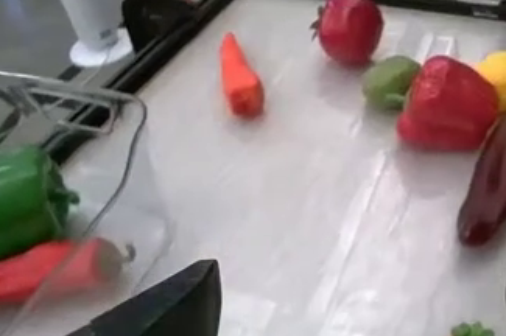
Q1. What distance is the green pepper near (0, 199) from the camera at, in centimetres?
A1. The green pepper near (0, 199) sits 33.9 centimetres from the camera.

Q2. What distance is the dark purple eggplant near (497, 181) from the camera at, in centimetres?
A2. The dark purple eggplant near (497, 181) sits 36.2 centimetres from the camera.

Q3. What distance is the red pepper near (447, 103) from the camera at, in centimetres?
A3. The red pepper near (447, 103) sits 38.9 centimetres from the camera.

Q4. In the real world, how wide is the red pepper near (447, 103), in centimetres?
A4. Side to side, the width of the red pepper near (447, 103) is about 7.3 centimetres.

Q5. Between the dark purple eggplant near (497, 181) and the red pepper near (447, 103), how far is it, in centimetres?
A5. The direct distance between the red pepper near (447, 103) and the dark purple eggplant near (497, 181) works out to 7.3 centimetres.

